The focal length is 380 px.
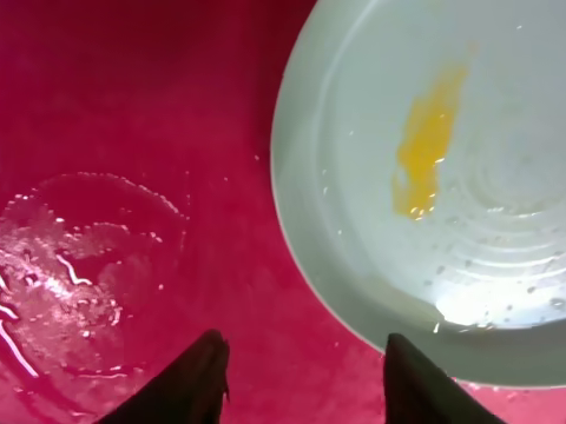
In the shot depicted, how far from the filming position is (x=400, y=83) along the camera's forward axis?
0.145 m

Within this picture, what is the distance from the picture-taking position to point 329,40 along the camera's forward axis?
0.457 ft

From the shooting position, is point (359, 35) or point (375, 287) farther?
point (375, 287)

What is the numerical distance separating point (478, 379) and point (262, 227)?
0.372ft

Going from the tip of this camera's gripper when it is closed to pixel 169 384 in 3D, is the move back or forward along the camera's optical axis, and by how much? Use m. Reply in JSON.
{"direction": "back", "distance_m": 0.028}

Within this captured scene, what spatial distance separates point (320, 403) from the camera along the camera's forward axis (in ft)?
0.648

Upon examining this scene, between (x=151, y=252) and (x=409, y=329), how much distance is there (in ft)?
0.420

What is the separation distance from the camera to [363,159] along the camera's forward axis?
15.6 cm

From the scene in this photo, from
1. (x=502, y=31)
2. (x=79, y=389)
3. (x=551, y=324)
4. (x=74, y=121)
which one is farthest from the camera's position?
(x=79, y=389)

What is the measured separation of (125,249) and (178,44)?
101 millimetres

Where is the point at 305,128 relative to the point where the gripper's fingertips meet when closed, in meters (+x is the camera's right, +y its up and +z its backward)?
(0.005, 0.067, -0.055)

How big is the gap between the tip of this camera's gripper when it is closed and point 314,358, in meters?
0.104

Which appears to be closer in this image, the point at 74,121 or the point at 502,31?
the point at 502,31

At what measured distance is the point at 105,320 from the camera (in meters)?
0.208

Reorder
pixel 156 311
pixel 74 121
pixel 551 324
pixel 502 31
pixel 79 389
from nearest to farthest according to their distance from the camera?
1. pixel 502 31
2. pixel 551 324
3. pixel 74 121
4. pixel 156 311
5. pixel 79 389

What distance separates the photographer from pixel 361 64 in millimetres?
144

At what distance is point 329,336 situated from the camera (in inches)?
7.32

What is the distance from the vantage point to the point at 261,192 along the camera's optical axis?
0.172m

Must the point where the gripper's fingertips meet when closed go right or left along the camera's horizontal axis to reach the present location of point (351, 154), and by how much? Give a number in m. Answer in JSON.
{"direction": "right", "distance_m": 0.024}

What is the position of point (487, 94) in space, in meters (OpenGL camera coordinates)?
(0.078, 0.045, -0.141)

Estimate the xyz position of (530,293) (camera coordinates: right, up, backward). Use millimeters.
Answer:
(107, -35, -159)

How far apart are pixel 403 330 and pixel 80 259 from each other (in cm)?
16.3

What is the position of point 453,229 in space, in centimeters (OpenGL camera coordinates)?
(7.2, -0.7, -15.7)

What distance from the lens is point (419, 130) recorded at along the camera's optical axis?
149 millimetres

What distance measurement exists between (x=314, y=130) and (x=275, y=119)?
0.057 ft

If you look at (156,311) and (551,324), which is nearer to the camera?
(551,324)

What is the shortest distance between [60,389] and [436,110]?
252 millimetres
